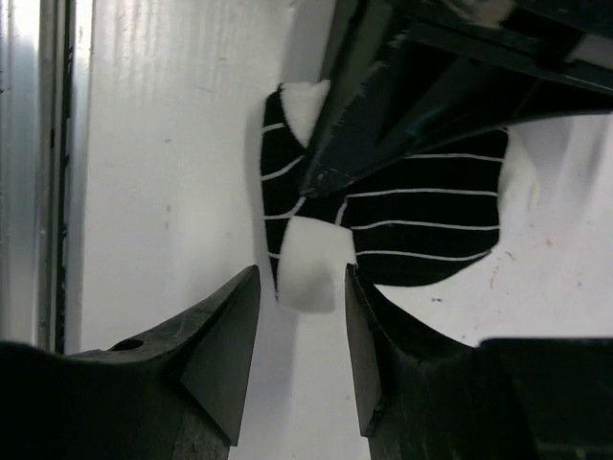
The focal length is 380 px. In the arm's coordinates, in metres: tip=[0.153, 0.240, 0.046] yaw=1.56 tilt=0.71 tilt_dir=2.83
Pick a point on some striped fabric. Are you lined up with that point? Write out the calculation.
Striped fabric: at (422, 216)
Spot straight below the gripper: (288, 256)
Offset right in the image ~ 0.069 m
Offset up in the image ~ 0.017 m
Image right, in the arm's axes = (cos(yaw), sin(yaw)) = (cos(1.56), sin(1.56)) = (0.011, 1.000)
Image up, in the arm's axes = (-sin(yaw), cos(yaw)) = (-1.000, 0.011)
Move = offset right * image right + offset up * image up = 0.069 * (0.011, 1.000) + 0.017 * (-1.000, 0.011) = (-0.016, 0.069) m
New position = tip + move = (0.153, 0.240) + (-0.016, 0.069) = (0.137, 0.309) m
Length of the move = sqrt((-0.016)**2 + 0.069**2) = 0.071 m
Lined up (within 0.02 m)? 0.071 >= 0.02, so no
